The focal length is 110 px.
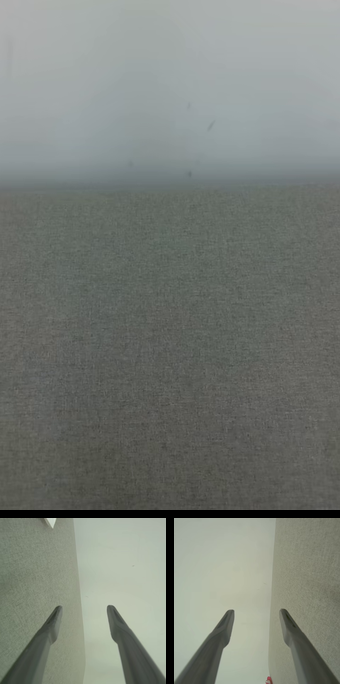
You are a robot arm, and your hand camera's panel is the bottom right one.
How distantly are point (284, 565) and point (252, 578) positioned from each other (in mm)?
348

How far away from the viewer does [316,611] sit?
0.166 metres

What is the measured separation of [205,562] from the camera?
56.6cm

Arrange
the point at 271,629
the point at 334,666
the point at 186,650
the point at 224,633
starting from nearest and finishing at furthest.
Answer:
1. the point at 224,633
2. the point at 334,666
3. the point at 271,629
4. the point at 186,650

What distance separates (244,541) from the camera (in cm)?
54.4

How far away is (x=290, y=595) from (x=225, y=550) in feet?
1.440

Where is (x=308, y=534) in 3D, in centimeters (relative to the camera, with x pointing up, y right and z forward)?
(10.4, 8.1, 18.0)

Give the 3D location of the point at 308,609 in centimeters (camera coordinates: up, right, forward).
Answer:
(-1.4, 8.7, 18.5)

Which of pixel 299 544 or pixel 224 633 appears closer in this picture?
pixel 224 633

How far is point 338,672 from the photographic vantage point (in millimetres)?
133

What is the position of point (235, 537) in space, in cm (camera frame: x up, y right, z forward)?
(28.8, -9.7, 53.5)

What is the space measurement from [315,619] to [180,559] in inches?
24.86

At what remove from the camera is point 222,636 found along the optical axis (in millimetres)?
83

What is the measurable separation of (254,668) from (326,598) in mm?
986

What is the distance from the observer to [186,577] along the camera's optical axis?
58.7 cm

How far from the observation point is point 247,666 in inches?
36.02

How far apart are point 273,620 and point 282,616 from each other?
1.042 feet

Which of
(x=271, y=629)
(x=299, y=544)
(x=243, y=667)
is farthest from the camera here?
(x=243, y=667)

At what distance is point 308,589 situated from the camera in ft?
0.597

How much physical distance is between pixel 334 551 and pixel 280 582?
18.9 cm

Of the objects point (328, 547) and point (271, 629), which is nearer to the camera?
point (328, 547)

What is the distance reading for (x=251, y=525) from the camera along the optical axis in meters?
0.520

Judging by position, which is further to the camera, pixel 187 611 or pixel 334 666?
pixel 187 611
